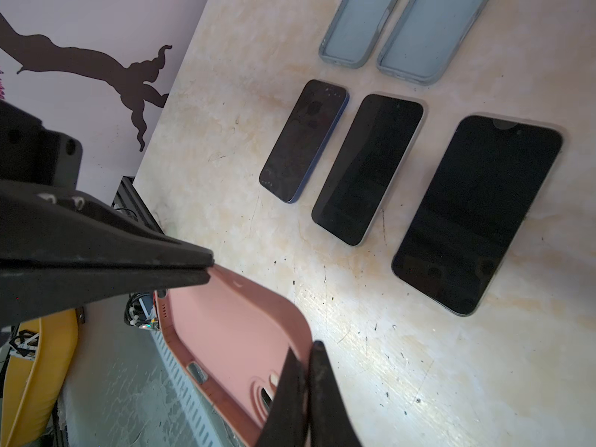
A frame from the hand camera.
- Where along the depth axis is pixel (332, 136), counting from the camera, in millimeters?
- 297 millimeters
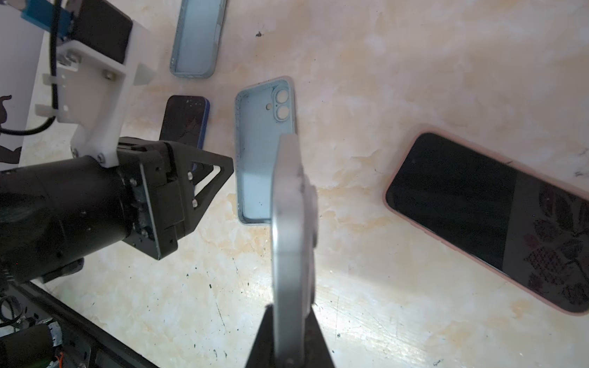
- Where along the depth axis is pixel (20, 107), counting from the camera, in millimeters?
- 509 millimeters
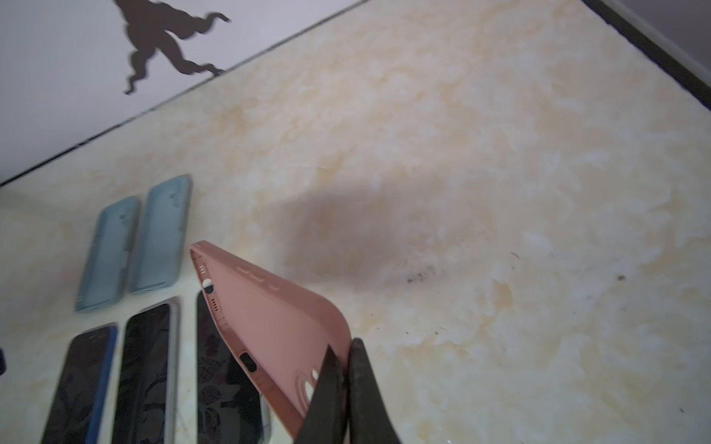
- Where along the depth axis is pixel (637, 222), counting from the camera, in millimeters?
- 190 millimeters
